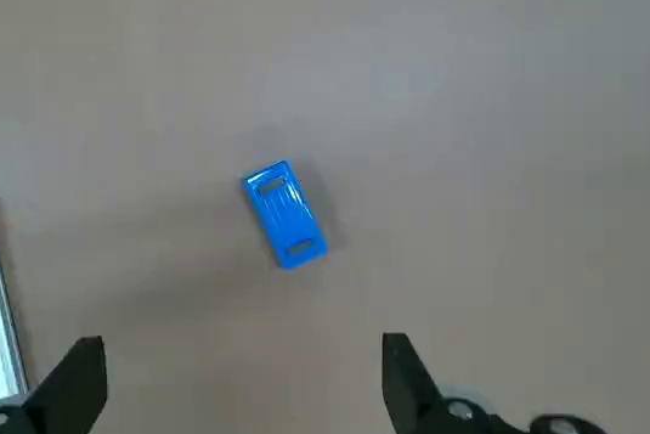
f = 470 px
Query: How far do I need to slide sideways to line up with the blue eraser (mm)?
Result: 8 millimeters right.
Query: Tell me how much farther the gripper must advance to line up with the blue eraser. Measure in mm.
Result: Around 336 millimeters.
